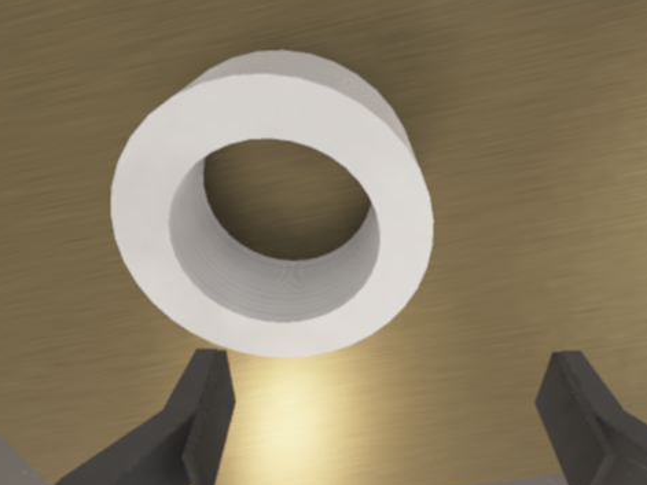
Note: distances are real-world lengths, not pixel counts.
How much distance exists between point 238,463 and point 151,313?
13.3cm

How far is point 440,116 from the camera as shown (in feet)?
0.63

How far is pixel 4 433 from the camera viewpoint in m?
0.30

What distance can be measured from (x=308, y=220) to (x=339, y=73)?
0.07 metres

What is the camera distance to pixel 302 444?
0.989ft

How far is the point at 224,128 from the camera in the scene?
0.495 ft

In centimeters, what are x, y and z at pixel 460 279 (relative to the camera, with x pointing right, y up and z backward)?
(7.1, -1.9, -23.3)

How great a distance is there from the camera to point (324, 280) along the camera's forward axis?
0.21m

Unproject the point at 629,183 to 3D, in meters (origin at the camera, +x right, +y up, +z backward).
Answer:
(0.140, 0.027, -0.203)

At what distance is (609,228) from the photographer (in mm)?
215

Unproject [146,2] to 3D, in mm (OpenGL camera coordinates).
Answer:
(-63, 87, -179)

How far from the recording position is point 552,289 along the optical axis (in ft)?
0.77

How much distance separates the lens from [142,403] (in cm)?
28.5

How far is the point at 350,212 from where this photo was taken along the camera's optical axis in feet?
0.71
